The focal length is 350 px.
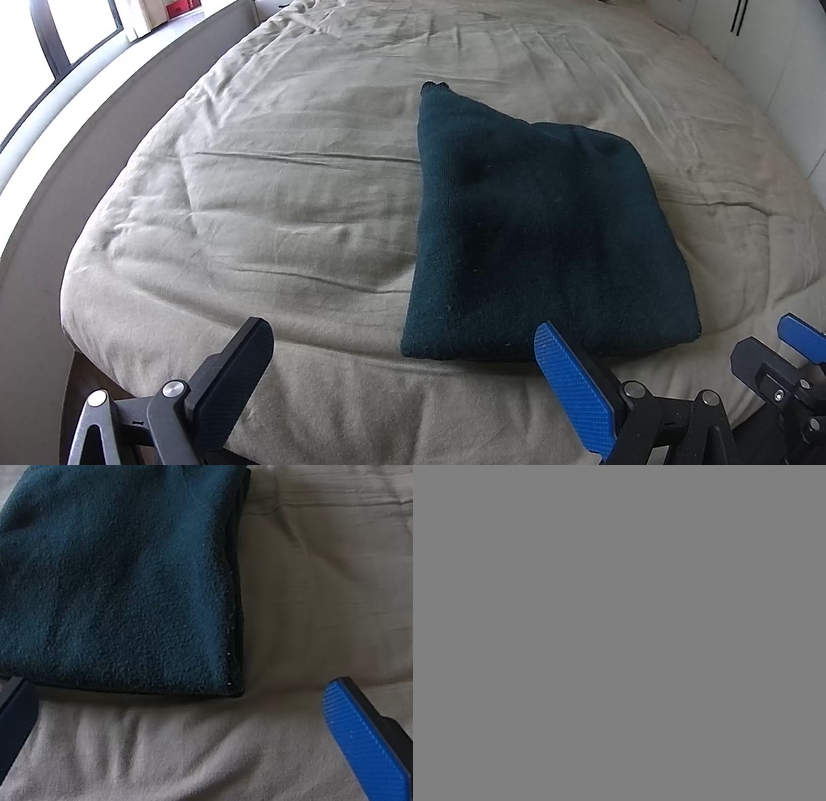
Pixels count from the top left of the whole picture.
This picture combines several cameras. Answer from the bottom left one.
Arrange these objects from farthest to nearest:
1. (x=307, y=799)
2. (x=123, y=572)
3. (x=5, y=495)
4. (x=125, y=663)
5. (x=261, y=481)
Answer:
(x=5, y=495), (x=261, y=481), (x=123, y=572), (x=125, y=663), (x=307, y=799)

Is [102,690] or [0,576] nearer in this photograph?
[102,690]

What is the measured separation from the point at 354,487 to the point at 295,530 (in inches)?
3.41

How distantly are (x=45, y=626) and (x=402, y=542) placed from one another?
0.964 ft

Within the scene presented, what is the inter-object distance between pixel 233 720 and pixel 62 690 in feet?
0.403

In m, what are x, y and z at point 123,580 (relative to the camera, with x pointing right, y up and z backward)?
(-0.059, 0.037, -0.241)

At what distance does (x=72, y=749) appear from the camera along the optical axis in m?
0.217

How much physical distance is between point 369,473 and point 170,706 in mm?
290

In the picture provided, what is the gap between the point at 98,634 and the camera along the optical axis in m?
0.225

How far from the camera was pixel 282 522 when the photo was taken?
0.284m

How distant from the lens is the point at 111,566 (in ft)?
0.808

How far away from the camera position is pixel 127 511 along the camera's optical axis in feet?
0.876

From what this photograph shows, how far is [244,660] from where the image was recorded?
23.3 centimetres

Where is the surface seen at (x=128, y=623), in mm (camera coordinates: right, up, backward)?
(-51, 5, -226)

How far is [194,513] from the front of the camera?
0.813 ft

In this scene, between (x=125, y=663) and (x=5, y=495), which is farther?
(x=5, y=495)

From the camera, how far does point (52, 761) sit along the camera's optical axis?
213mm

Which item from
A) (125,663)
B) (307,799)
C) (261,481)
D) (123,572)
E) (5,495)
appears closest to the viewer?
(307,799)

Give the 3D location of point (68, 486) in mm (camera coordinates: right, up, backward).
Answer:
(-128, 134, -285)

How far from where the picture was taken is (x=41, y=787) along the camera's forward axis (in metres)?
0.205

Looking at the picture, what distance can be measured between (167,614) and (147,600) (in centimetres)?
1.9

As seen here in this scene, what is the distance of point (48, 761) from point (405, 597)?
0.284 m

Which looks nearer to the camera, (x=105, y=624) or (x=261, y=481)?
(x=105, y=624)
